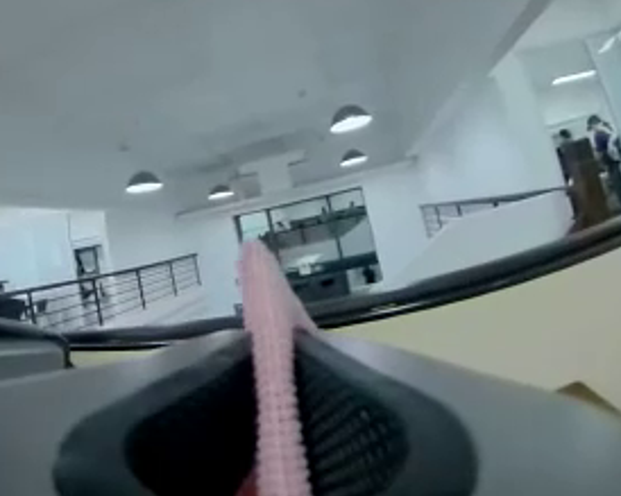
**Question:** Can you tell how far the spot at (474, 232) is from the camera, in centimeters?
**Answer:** About 221 cm from the camera.

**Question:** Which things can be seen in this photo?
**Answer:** A dark gripper, a pink textured item, hanging lamps, metal railings, a large window, white walls and people in the background.

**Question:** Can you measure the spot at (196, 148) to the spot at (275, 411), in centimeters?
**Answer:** They're about 600 cm apart.

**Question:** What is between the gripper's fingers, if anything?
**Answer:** a pink, ridged, fabric-like item

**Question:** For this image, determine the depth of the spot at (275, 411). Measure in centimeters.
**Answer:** Roughly 10 cm.

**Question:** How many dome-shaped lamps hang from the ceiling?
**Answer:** four

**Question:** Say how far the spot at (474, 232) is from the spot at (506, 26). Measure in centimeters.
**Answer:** It's about 151 cm.

